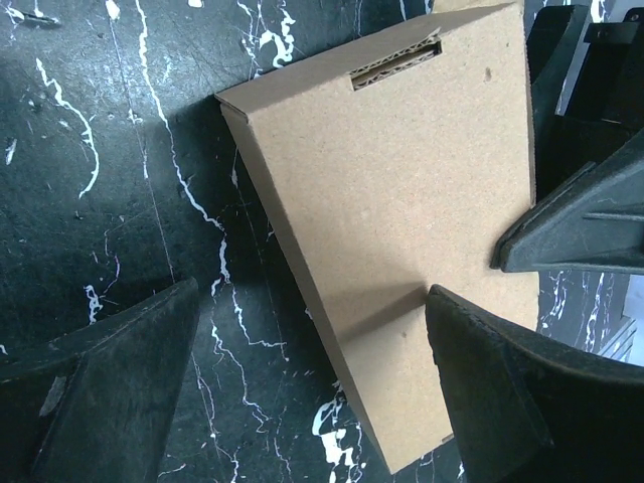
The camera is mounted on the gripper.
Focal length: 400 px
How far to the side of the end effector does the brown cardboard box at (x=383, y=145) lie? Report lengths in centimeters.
2.3cm right.
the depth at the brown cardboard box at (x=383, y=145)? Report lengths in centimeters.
Around 11.9cm.
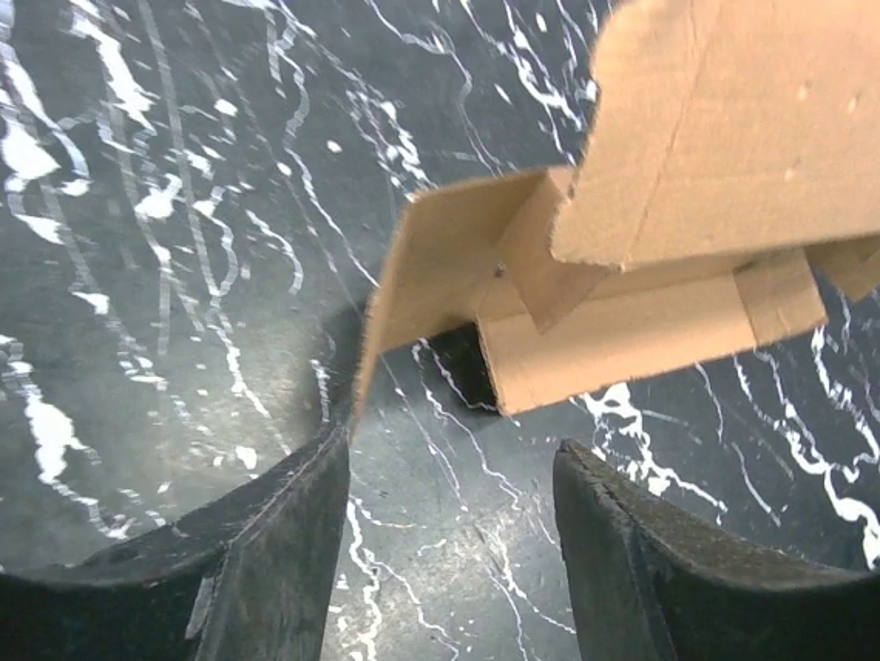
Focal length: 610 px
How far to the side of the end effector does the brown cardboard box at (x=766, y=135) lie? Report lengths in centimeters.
9.5cm right.
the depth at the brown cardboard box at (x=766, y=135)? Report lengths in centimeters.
Around 18.1cm.
